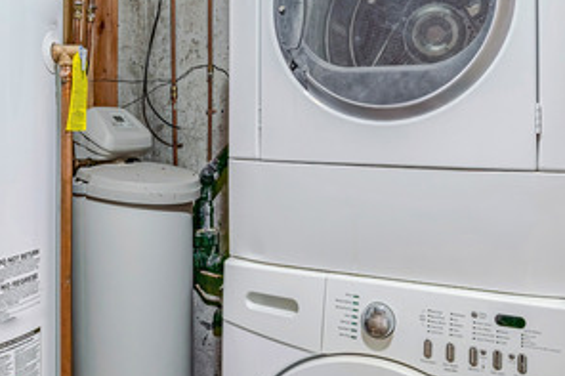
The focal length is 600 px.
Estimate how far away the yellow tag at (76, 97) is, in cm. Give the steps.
Opposite edges: (80, 53), (75, 133)
Real size ≈ 16.0 cm
Size in pixels = sqrt((80 - 75)^2 + (133 - 53)^2) = 80 px
Distance from the camera = focal length * real size / size in pixels = 600 * 16.0 / 80 = 120.0 cm
